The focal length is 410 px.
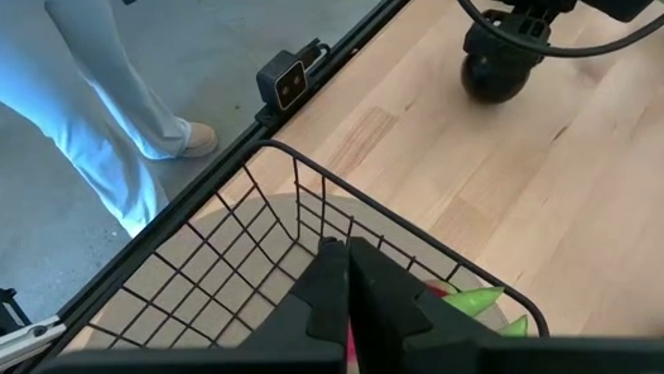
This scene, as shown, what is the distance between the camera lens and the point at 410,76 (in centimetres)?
47.7

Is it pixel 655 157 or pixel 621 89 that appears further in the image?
pixel 621 89

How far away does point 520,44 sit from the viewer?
32.6 centimetres

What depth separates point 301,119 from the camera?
0.456 metres

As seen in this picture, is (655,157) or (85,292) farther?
(655,157)

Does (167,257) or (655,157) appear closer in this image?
(167,257)

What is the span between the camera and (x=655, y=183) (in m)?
0.401

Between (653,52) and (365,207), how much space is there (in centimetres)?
37.7

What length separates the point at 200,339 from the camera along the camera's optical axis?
1.125 feet

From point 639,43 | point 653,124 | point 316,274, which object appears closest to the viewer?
point 316,274

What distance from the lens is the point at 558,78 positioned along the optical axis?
466mm

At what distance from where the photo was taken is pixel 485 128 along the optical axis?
438mm

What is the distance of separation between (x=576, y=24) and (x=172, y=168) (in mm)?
1245

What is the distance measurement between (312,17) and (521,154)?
60.47 inches

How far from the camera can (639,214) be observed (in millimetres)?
387

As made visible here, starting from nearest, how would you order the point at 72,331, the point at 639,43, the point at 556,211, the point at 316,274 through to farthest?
the point at 316,274, the point at 72,331, the point at 556,211, the point at 639,43

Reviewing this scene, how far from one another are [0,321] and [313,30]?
5.055 feet

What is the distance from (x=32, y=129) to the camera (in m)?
1.537

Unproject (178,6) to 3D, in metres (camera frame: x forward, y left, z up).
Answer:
(1.846, 0.717, 0.840)

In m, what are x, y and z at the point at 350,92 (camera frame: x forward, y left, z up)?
(0.470, -0.020, 0.108)

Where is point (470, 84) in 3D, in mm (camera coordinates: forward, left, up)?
(424, -140, 105)

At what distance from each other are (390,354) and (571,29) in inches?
21.81

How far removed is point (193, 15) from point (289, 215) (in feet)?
5.671
